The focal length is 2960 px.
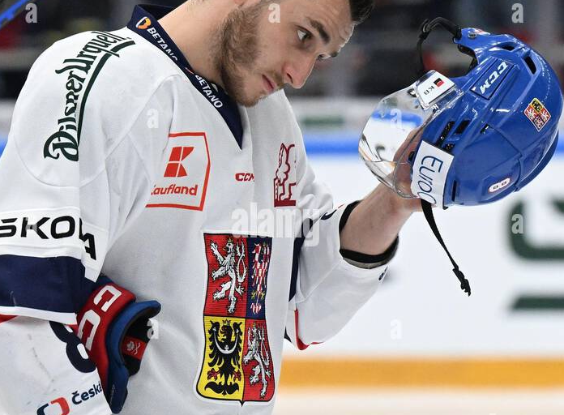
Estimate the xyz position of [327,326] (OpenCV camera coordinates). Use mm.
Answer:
(70, 180, 4498)

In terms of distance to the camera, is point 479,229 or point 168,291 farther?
point 479,229

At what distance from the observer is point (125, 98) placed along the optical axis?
3700 millimetres

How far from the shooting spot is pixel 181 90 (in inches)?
152

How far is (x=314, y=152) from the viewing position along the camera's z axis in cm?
1246

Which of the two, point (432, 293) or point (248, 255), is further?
point (432, 293)

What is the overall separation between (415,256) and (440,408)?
2.55 feet

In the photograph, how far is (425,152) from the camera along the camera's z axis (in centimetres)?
402

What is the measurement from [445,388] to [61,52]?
332 inches

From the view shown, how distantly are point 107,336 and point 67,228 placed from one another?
194 mm

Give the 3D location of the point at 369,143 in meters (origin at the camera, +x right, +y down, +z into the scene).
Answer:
(0.12, -0.09, 4.08)

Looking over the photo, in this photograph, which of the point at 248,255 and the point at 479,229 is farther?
the point at 479,229

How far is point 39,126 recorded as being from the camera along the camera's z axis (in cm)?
358

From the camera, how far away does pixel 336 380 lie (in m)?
12.1

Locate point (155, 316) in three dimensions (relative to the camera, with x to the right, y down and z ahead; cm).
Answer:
(-16, 14, 382)

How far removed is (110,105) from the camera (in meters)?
3.67

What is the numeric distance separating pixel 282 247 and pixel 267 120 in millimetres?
182

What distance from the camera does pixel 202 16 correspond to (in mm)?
4009

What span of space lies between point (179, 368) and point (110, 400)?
0.17 m

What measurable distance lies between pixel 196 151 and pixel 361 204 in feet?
2.22

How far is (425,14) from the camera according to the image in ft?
44.6
